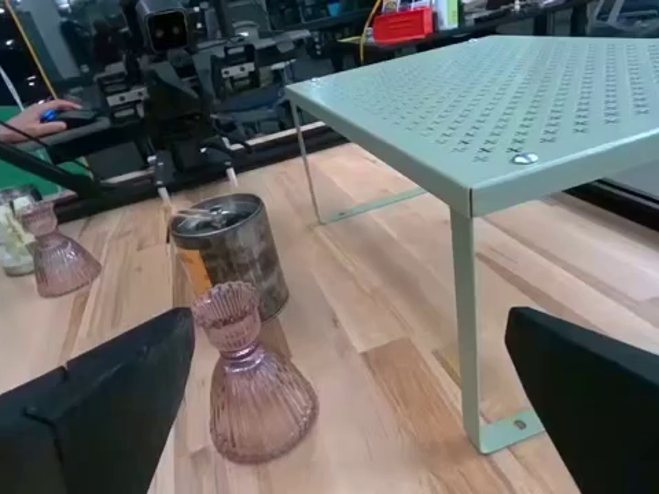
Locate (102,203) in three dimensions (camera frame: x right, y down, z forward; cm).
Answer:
(-34.5, -6.6, 66.4)

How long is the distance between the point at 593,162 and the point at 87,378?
177 millimetres

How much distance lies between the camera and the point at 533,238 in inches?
15.71

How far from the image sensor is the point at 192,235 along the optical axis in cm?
31.8

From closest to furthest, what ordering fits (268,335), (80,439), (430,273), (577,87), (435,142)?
(80,439), (435,142), (577,87), (268,335), (430,273)

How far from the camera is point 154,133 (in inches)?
25.41

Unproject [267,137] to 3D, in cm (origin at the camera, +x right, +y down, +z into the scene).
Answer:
(-11.6, -20.3, 82.7)

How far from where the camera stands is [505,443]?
23.3cm

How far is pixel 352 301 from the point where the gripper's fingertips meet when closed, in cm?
25.7

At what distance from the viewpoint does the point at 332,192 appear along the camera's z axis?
22.29 inches

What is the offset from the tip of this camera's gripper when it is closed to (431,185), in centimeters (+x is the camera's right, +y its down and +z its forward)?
(3.4, -4.4, 7.5)

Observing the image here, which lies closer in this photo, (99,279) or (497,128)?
(497,128)

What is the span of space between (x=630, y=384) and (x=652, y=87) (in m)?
0.212

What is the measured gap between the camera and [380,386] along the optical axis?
283mm

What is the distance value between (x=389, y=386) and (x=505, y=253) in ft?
0.573

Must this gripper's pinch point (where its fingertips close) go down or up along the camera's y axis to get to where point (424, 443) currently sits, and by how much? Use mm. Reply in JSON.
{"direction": "down", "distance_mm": 88}

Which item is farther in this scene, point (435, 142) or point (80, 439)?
point (435, 142)

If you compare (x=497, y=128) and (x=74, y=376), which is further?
(x=497, y=128)

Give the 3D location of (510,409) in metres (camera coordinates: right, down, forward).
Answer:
(0.102, 0.092, 0.252)

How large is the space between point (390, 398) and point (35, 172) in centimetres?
60.2

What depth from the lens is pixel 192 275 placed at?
0.340 m

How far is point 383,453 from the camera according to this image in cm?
24.2

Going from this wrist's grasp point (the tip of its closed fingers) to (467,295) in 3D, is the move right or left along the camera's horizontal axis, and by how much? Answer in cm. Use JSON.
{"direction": "right", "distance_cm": 5.0}

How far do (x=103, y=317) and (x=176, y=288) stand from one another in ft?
0.230

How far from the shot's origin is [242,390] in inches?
9.71

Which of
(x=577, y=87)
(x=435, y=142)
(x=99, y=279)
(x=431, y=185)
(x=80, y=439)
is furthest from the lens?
(x=99, y=279)
